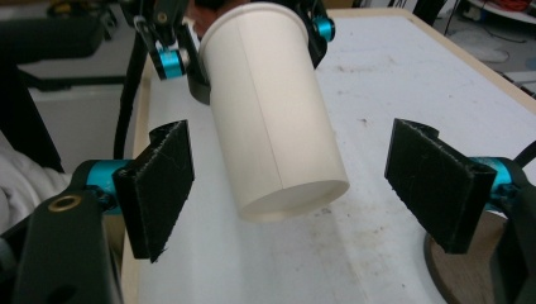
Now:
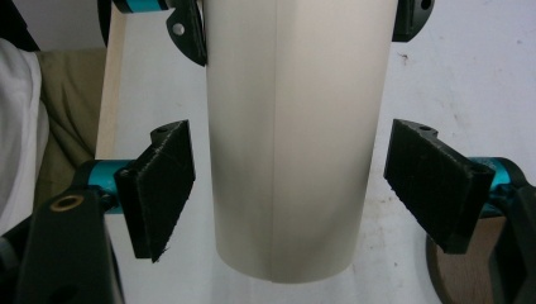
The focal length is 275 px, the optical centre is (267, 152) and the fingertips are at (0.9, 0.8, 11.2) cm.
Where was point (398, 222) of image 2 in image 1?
[395, 247]
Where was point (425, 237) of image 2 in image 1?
[423, 242]
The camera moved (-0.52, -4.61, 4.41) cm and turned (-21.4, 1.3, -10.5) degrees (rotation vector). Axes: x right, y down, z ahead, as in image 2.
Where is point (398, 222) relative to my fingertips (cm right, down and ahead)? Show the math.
Same point in image 1: (395, 247)
Lens distortion: small
With the camera's turn undone = (395, 247) rotated by (21.4, -1.3, 10.5) degrees = (370, 160)
Disparity in y = 160 - 222 = -62 px
Pixels from centre = 160 - 152 = 8 px
Depth = (focal length * move down - pixels from centre * move ahead) / disparity = (275 * (-4.61) - 8 * 4.41) / (-62) = (-1267.75 - 35.28) / (-62) = -1303.03 / (-62) = 21.0 cm
Right of the camera: about 10.2 cm
Down from the camera: about 5.4 cm
Offset = (right, down, depth) - fingertips = (10.2, 5.4, 21.0) - (0.9, 0.8, 11.2) = (9.3, 4.6, 9.8) cm
Between the fingers? no
